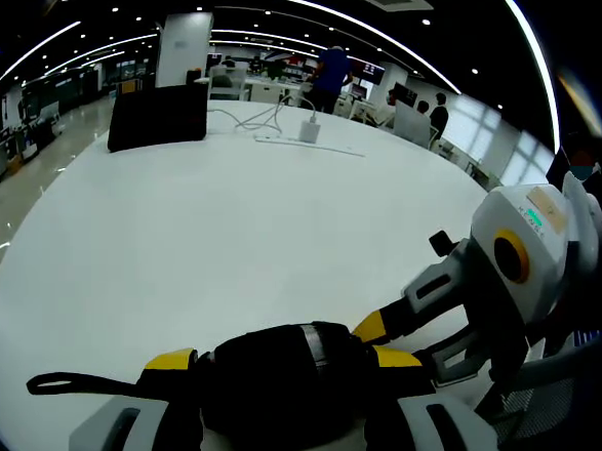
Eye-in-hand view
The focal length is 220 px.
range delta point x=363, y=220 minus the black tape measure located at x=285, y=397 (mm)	231
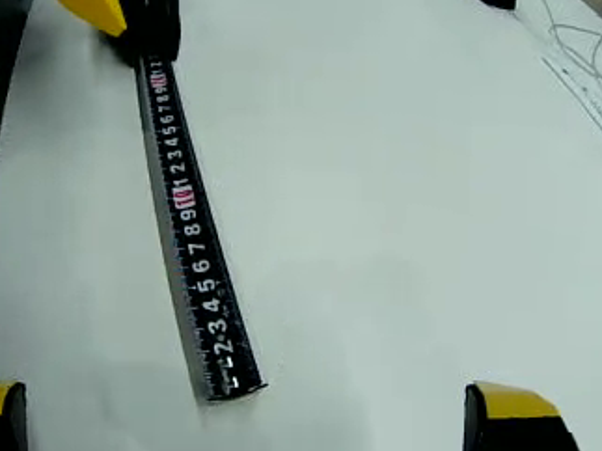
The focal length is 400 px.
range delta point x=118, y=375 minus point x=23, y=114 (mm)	-60
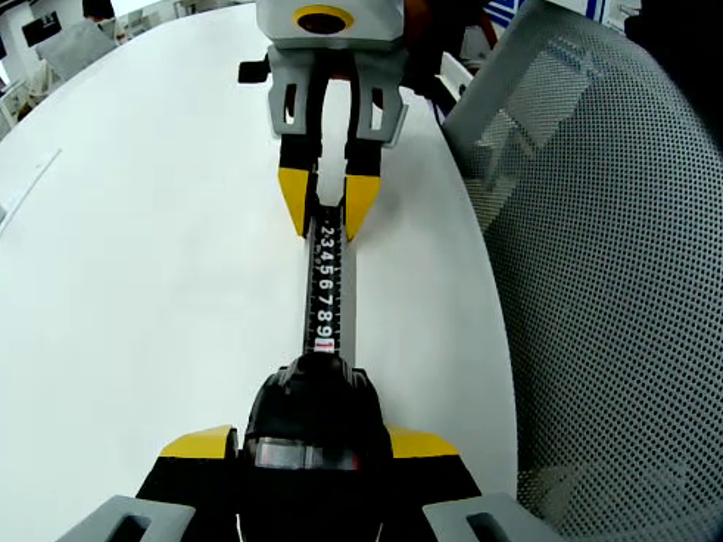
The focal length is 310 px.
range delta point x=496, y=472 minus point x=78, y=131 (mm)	-211
